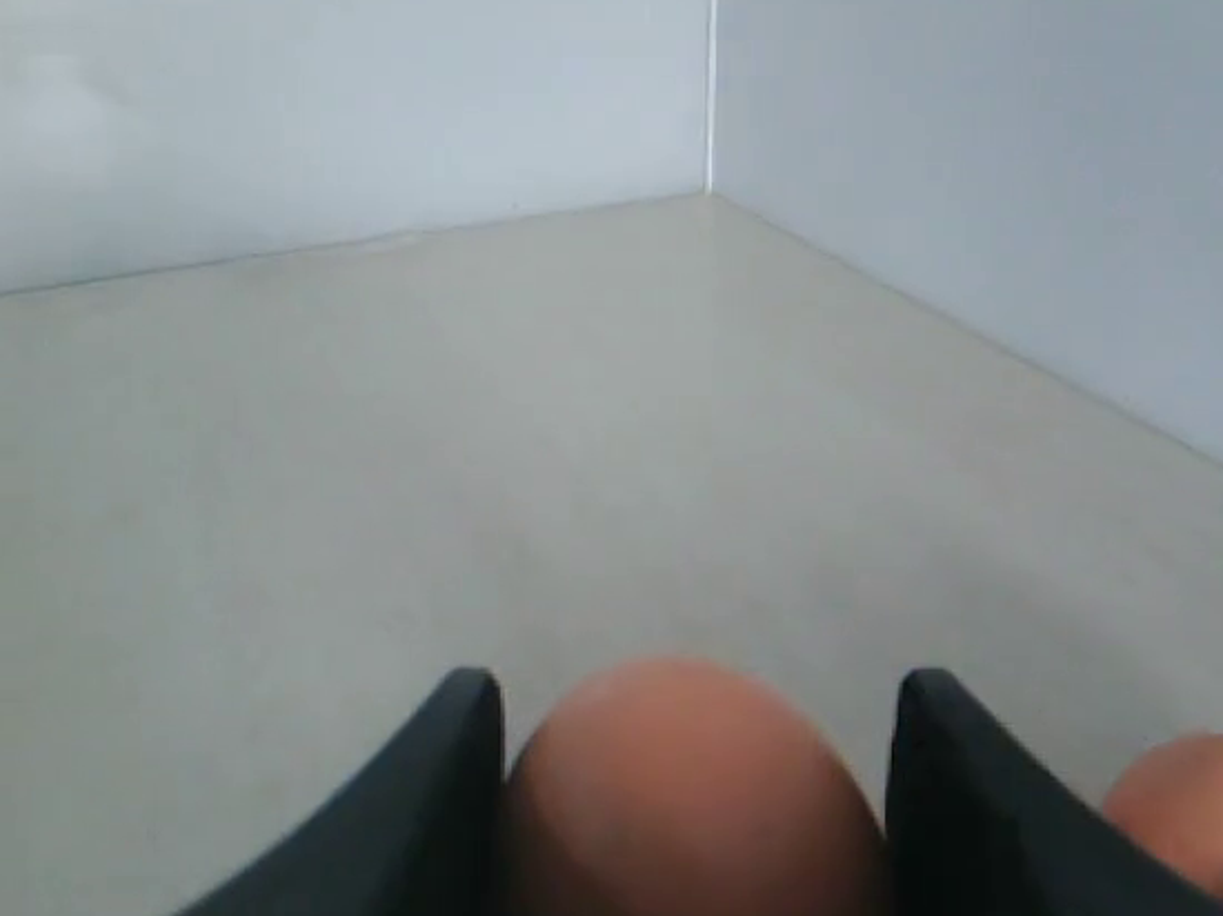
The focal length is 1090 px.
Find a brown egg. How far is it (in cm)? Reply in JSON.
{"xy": [694, 879], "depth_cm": 9.5}
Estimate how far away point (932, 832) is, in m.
0.10
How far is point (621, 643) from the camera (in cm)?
37.0
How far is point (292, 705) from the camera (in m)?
0.34
